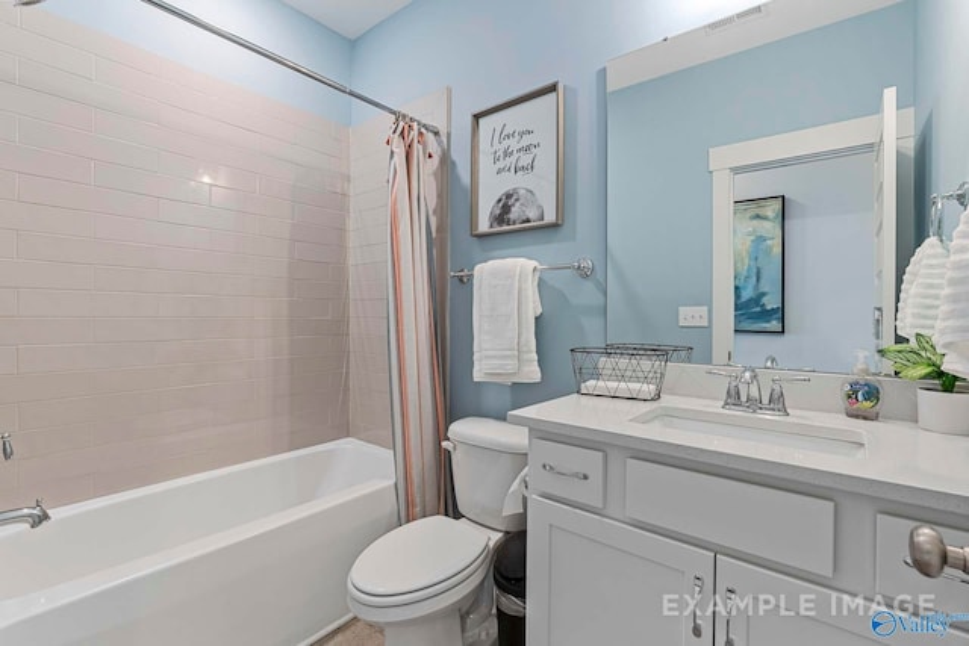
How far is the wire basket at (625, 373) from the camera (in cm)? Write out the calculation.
Endpoints: (572, 369), (664, 376)
Physical size ≈ 29.6 cm
Size in the image = sqrt((664 - 572)^2 + (376 - 369)^2) = 92 px
Focal length ≈ 450 px
Depth = focal length * physical size / size in the image = 450 * 29.6 / 92 = 144.8 cm
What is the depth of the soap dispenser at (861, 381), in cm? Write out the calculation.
Endpoints: (861, 350), (861, 419)
Physical size ≈ 17.0 cm
Size in the image = 419 - 350 = 69 px
Depth = focal length * physical size / size in the image = 450 * 17.0 / 69 = 110.9 cm
